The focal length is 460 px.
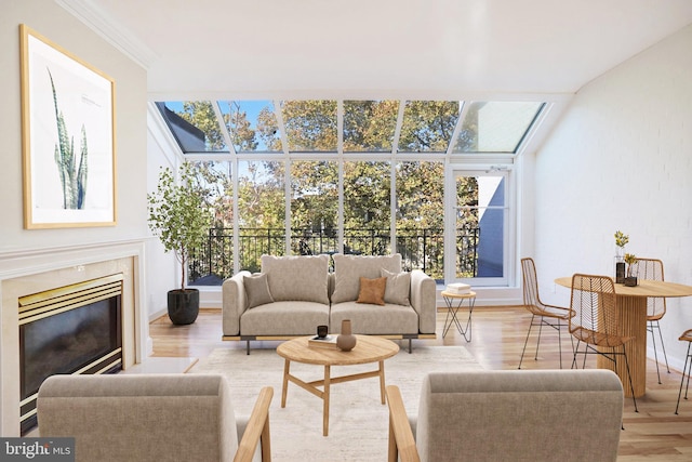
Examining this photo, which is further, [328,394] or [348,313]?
[348,313]

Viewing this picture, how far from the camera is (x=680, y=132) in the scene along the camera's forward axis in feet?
13.4

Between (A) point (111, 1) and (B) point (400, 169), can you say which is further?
(B) point (400, 169)

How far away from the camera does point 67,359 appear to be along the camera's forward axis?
10.5 feet

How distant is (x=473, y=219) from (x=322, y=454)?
16.8 ft

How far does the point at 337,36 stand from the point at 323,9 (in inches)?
20.5

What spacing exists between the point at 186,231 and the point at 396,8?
11.9 feet

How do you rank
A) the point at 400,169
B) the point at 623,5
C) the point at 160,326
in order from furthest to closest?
the point at 400,169
the point at 160,326
the point at 623,5

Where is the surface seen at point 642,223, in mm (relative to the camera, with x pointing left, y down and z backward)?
(-2917, -74, -4531)

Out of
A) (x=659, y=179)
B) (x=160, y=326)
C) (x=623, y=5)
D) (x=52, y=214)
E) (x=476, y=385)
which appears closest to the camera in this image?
(x=476, y=385)

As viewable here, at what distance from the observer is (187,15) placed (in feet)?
11.6

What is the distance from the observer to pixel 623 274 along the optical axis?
3770 millimetres

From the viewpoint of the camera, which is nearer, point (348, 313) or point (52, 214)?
point (52, 214)

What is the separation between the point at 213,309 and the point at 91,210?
11.5ft

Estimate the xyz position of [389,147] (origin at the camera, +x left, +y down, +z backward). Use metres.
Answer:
(-0.65, -1.24, -6.84)

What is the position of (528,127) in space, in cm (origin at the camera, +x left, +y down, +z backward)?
(-258, -147, -654)

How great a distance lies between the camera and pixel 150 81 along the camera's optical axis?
523 cm

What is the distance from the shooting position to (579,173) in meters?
5.65

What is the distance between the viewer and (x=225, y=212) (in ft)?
22.9

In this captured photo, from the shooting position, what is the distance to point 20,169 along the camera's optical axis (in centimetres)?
261

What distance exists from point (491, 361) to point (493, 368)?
27 cm

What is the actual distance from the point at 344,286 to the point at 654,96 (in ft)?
11.6

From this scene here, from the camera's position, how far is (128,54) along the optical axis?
4.01 m
